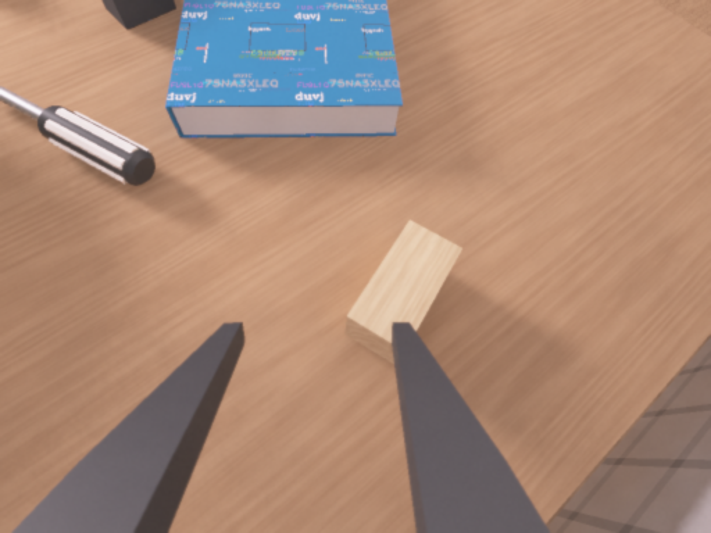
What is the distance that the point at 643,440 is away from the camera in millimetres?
283

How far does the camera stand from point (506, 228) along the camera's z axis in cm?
23.5

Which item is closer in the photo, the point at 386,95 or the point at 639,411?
the point at 639,411

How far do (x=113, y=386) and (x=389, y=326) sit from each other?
0.132m

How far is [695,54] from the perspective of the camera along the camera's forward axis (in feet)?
1.027

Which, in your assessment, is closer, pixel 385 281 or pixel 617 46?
pixel 385 281

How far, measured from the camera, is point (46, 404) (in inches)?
7.13

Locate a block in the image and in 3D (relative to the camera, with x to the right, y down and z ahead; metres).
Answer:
(402, 288), at (0.021, 0.010, 0.184)

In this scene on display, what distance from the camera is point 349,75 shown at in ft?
0.802

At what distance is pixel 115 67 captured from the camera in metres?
0.272

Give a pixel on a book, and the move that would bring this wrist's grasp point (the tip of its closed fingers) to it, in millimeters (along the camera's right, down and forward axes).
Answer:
(283,70), offset (-30, -144, 96)

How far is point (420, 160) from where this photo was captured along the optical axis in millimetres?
253

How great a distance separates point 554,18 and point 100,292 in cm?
38.0

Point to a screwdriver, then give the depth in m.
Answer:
(88, 140), 0.218 m

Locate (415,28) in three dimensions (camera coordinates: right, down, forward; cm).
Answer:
(4.6, -18.3, 30.7)

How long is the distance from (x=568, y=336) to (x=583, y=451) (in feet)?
0.180

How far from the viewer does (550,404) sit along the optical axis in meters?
0.194

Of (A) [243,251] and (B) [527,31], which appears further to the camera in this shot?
(B) [527,31]

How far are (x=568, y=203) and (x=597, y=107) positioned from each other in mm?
91

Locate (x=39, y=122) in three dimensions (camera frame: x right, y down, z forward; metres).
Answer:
(-0.178, -0.081, 0.225)
